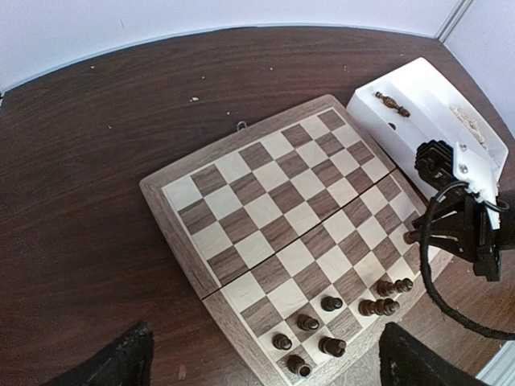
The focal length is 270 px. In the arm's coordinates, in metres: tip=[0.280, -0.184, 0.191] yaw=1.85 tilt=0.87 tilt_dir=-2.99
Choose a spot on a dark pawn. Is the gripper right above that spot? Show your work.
Dark pawn: pixel (331, 303)
Going straight down, the gripper lands at: (243, 328)
Error right in the picture ≈ 0.079 m
Error up in the picture ≈ 0.022 m
Picture right, in the arm's axes = (cos(yaw), sin(yaw)) = (cos(1.85), sin(1.85)) = (-0.276, 0.961)
Picture up, in the arm's axes = (-sin(yaw), cos(yaw)) = (-0.961, -0.276)
Move = error right × picture right + error up × picture up = 0.079 × (-0.276, 0.961) + 0.022 × (-0.961, -0.276) = (-0.043, 0.070) m
New position = tip + move = (0.280, -0.184) + (-0.043, 0.070) = (0.237, -0.114) m
Distance to move = √((-0.043)² + 0.070²) = 0.082 m
Lined up (within 0.02 m)? 0.082 ≥ 0.02, so no
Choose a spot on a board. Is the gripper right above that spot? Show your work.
Board: pixel (290, 213)
Going straight down, the gripper lands at: (243, 328)
Error right in the picture ≈ 0.046 m
Error up in the picture ≈ 0.118 m
Picture right, in the arm's axes = (cos(yaw), sin(yaw)) = (cos(1.85), sin(1.85)) = (-0.276, 0.961)
Picture up, in the arm's axes = (-sin(yaw), cos(yaw)) = (-0.961, -0.276)
Move = error right × picture right + error up × picture up = 0.046 × (-0.276, 0.961) + 0.118 × (-0.961, -0.276) = (-0.126, 0.012) m
New position = tip + move = (0.280, -0.184) + (-0.126, 0.012) = (0.154, -0.172) m
Distance to move = √((-0.126)² + 0.012²) = 0.127 m
Lined up (within 0.02 m)? 0.127 ≥ 0.02, so no
